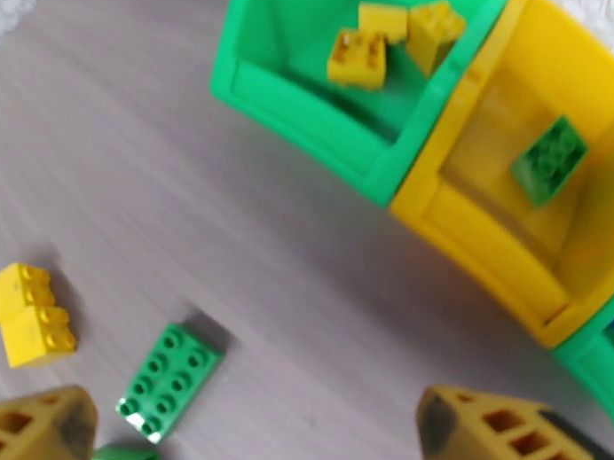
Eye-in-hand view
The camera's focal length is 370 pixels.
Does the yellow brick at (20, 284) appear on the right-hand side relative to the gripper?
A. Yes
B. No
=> B
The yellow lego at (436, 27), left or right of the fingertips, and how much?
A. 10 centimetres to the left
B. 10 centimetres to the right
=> B
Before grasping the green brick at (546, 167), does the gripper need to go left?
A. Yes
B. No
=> B
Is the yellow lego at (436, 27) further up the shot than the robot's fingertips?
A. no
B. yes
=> B
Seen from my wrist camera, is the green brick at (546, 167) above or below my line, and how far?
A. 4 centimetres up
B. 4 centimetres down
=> A
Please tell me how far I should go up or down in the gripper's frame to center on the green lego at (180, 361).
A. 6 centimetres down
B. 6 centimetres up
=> A
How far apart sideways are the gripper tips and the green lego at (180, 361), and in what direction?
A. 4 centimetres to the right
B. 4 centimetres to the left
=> B
